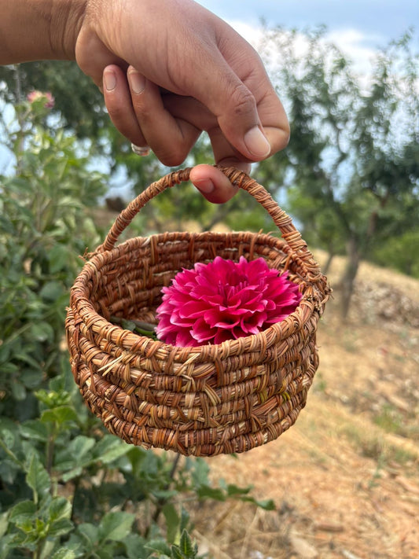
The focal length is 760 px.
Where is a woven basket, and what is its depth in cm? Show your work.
Pixel: (203, 373)
Endpoints: (71, 296), (311, 380)
Apparent span = √((311 - 71)² + (380 - 296)²) = 254 px
Actual span ≈ 13.8 cm
Depth = focal length × actual span / apparent span = 760 × 13.8 / 254 = 41.3 cm
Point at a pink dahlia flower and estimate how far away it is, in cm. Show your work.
Pixel: (224, 302)
Endpoints: (158, 318), (296, 285)
Apparent span = √((296 - 158)² + (318 - 285)²) = 142 px
Actual span ≈ 8.6 cm
Depth = focal length × actual span / apparent span = 760 × 8.6 / 142 = 46.0 cm
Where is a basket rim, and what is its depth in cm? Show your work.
Pixel: (200, 350)
Endpoints: (70, 303), (310, 317)
Apparent span = √((310 - 70)² + (317 - 303)²) = 240 px
Actual span ≈ 12.8 cm
Depth = focal length × actual span / apparent span = 760 × 12.8 / 240 = 40.5 cm
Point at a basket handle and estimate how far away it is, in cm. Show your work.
Pixel: (235, 180)
Endpoints: (130, 202), (290, 218)
Apparent span = √((290 - 130)² + (218 - 202)²) = 161 px
Actual span ≈ 9.9 cm
Depth = focal length × actual span / apparent span = 760 × 9.9 / 161 = 46.7 cm
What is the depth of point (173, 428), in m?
0.401
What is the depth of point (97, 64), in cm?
54.4
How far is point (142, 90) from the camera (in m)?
0.509
